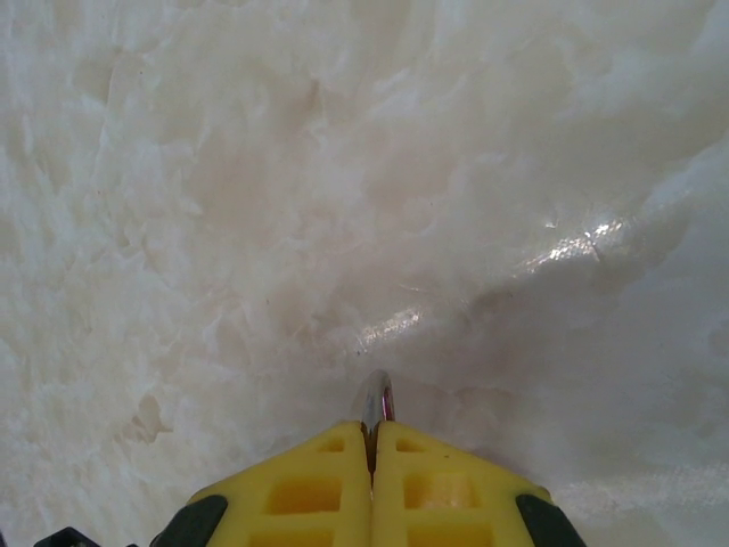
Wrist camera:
Would you say the point at [363, 434] is behind the shackle @ [377, 399], depth-wise, from the camera's view? True or false?
False.
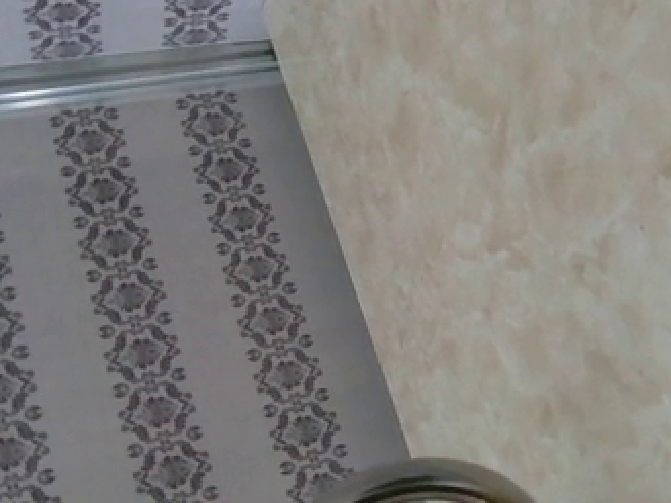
Would you say the point at [461, 70] is behind the point at [119, 64], depth-wise, from the camera's view? True or false?
False.
